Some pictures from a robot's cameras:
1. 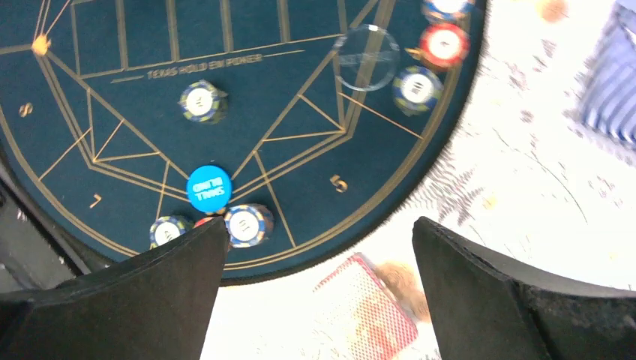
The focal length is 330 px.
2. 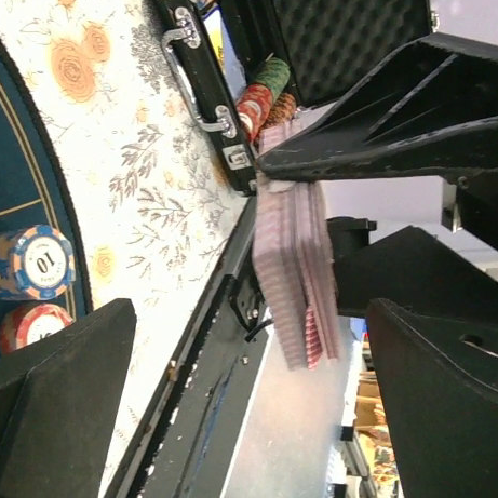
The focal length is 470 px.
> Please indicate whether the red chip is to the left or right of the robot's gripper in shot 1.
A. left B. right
B. right
